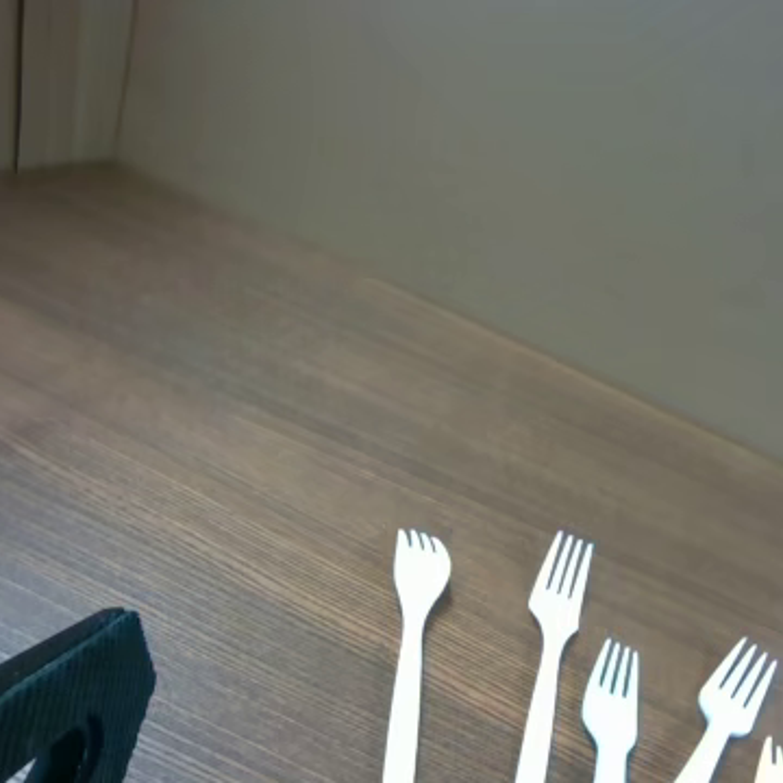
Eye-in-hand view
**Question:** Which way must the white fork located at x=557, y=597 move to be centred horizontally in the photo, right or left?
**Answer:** Left.

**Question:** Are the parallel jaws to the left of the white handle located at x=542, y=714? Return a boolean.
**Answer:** True

